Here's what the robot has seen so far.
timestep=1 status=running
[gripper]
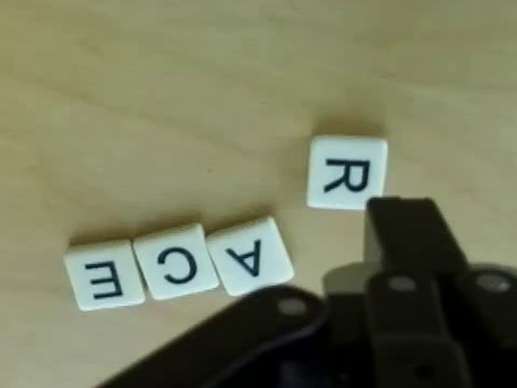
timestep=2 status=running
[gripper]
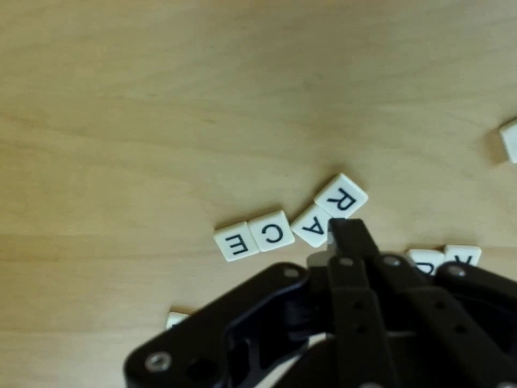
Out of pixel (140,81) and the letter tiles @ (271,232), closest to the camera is pixel (140,81).
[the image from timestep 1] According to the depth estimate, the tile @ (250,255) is twenty-one centimetres from the camera.
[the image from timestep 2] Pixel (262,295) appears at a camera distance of eleven centimetres.
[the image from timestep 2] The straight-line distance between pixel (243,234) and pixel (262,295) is nine centimetres.
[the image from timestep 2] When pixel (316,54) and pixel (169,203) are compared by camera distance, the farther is pixel (169,203).
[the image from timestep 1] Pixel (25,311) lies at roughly twenty-two centimetres from the camera.
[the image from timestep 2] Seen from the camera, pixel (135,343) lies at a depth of twenty-four centimetres.
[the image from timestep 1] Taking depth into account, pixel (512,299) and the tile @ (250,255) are nine centimetres apart.
